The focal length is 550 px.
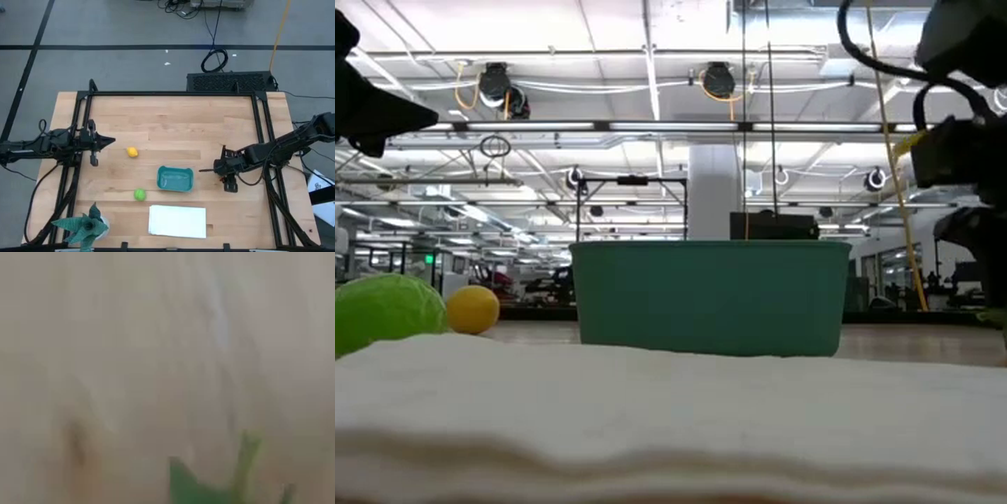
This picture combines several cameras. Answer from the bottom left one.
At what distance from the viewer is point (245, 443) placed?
0.427ft

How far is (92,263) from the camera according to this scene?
0.448 feet

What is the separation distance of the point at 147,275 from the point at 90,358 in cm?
2.4

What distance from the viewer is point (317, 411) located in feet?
0.422

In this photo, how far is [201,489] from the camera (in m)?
0.129

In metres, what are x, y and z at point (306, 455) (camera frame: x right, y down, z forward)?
(0.033, 0.018, 0.128)

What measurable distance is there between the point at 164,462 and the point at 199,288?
0.042 meters

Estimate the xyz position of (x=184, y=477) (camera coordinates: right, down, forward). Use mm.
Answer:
(4, 24, 129)

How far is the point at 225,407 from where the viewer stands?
0.430 ft

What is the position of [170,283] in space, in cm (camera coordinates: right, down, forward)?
(0.1, -2.2, 13.4)

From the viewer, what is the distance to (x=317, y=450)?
0.128 meters

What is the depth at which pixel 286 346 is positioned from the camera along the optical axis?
0.130 metres

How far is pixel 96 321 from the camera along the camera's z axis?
0.136 meters

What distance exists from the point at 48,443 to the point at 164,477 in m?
0.030

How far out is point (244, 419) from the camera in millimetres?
130

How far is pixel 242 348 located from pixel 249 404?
1.3 centimetres
